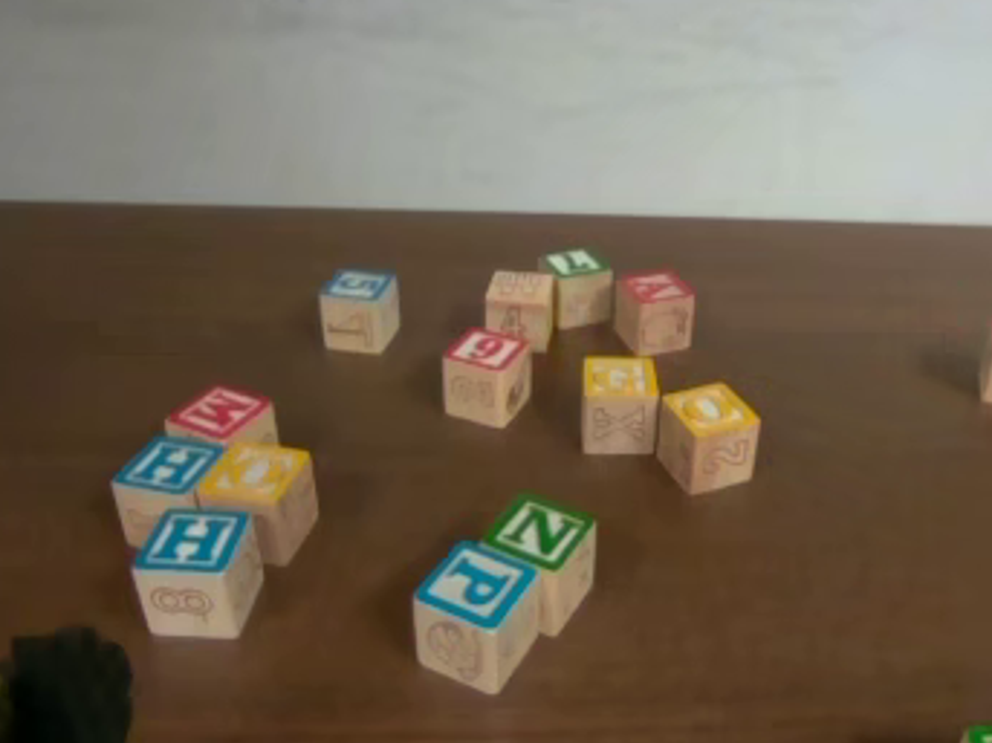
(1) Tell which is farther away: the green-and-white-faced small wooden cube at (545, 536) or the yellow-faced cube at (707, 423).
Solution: The yellow-faced cube
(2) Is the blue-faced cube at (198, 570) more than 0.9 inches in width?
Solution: Yes
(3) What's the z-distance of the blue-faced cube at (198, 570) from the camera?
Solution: 11.6 inches
